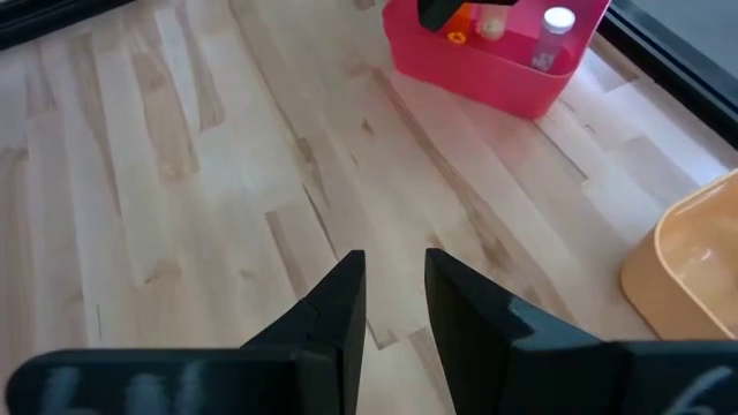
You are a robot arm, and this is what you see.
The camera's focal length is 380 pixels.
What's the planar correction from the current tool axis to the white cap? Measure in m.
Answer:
right 0.162, then up 0.096
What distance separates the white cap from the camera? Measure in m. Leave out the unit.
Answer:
0.336
